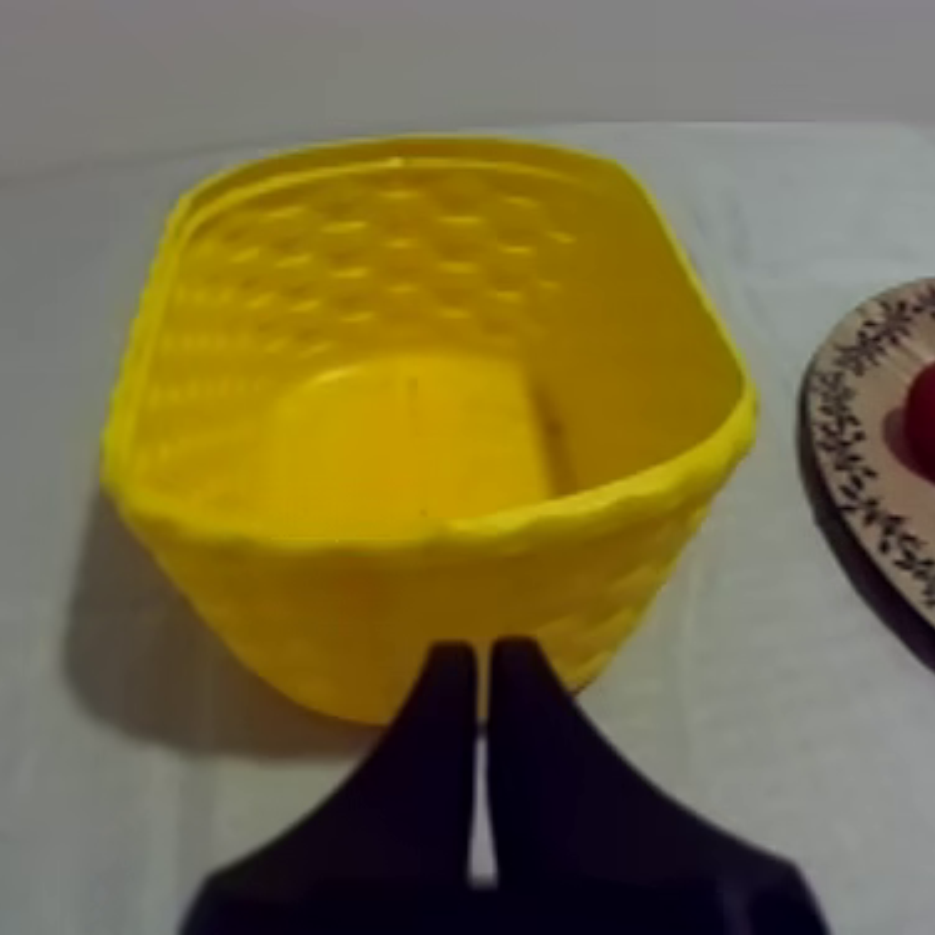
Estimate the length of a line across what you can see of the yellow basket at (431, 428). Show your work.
Real size ~ 18.7 cm
Edges: (106, 480), (739, 362)
Size in the image = sqrt((739 - 106)**2 + (480 - 362)**2) = 644 px
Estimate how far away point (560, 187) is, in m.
0.405
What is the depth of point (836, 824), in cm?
28.7
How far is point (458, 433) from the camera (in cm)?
42.5
